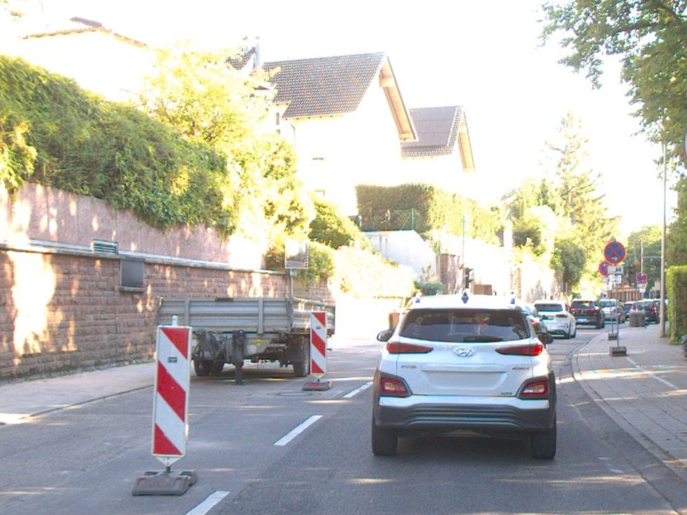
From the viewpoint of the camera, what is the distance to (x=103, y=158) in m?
25.8

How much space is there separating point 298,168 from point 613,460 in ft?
143

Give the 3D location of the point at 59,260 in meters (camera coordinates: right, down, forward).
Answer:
(-5.53, 0.07, 22.22)

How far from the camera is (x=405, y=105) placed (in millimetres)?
71613

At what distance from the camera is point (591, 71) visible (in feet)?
98.5

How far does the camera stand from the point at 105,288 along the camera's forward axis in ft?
80.5

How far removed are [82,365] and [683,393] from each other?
12.1 m

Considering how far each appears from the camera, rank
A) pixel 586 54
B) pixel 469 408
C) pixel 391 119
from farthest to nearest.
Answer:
pixel 391 119 → pixel 586 54 → pixel 469 408

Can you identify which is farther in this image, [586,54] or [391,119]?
[391,119]

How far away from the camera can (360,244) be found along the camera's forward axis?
60.1m

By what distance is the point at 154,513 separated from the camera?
26.7 ft

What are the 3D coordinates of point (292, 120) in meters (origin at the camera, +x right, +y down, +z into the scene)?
(-2.89, -7.46, 65.13)

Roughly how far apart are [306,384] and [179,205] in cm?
1266

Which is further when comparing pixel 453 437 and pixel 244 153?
pixel 244 153

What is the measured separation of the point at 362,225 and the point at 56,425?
164 ft

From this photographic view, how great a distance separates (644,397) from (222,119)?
23.6 m

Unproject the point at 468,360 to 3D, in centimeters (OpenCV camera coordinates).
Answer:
(114, 90, 1024)

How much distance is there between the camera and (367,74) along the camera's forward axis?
67.0 m

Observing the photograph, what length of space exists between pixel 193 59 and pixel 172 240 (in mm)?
7790

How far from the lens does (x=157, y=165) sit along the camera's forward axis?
1151 inches

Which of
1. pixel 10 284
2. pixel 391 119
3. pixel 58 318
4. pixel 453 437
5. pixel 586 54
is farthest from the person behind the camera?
pixel 391 119

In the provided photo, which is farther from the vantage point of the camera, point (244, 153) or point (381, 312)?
point (381, 312)

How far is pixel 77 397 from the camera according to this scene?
17.4 meters
